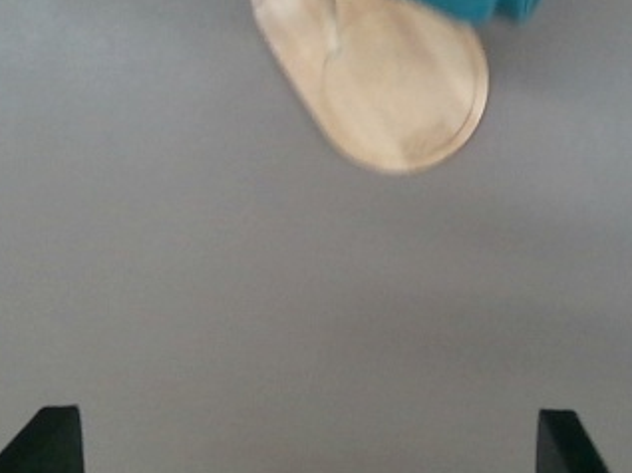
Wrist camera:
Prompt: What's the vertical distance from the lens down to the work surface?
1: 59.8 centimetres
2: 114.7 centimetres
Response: 1: 59.8 centimetres

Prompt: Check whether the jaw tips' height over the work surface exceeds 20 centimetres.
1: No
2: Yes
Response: 2: Yes

